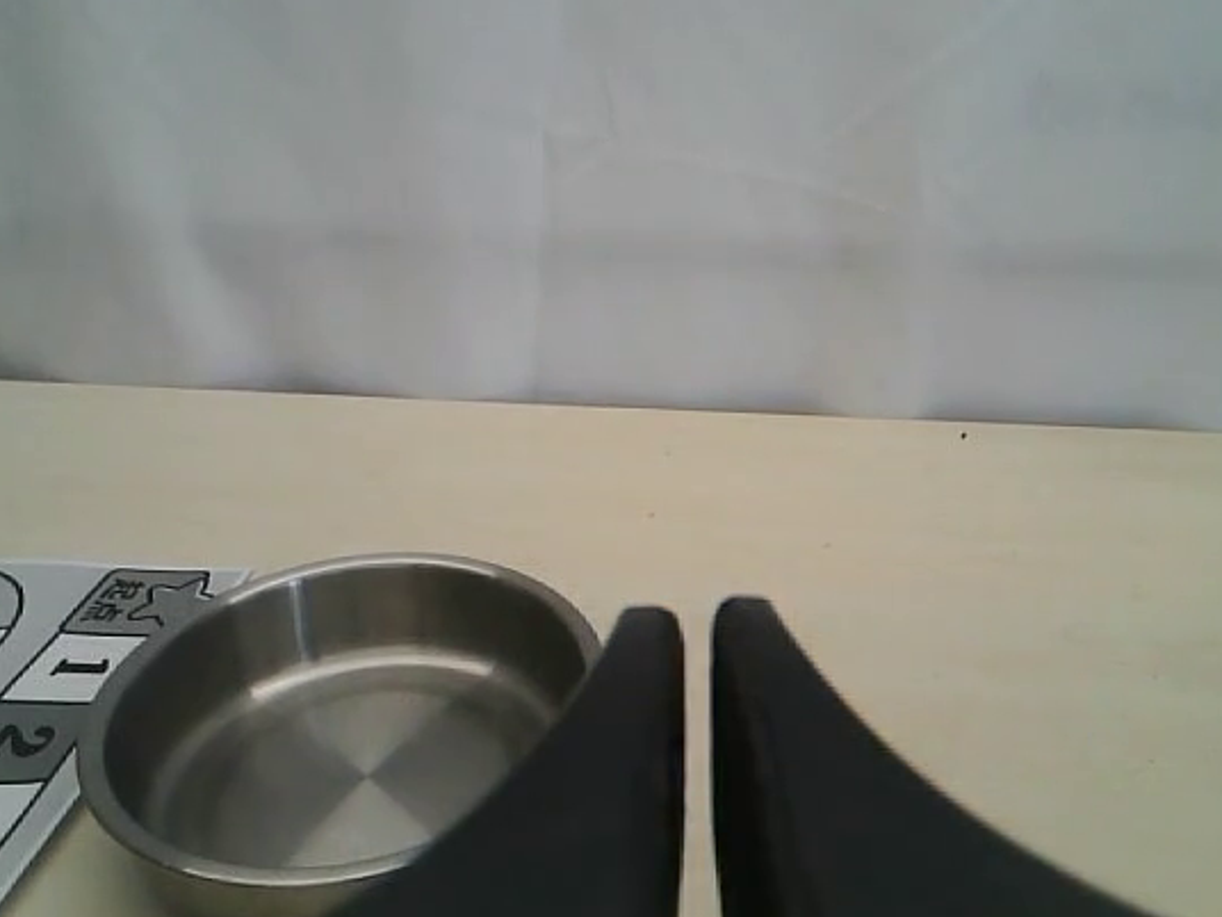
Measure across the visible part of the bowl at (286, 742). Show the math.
Actual span: about 17.8 cm
Edges: (122, 846), (547, 588)
Apparent span = sqrt((547 - 122)^2 + (846 - 588)^2) = 497 px
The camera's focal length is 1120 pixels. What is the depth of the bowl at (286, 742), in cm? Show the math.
Depth = focal length * actual span / apparent span = 1120 * 17.8 / 497 = 40.1 cm
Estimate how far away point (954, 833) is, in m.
0.071
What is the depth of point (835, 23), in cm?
62.8
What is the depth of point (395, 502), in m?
0.616
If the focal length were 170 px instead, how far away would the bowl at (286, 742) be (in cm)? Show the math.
Depth = focal length * actual span / apparent span = 170 * 17.8 / 497 = 6.1 cm
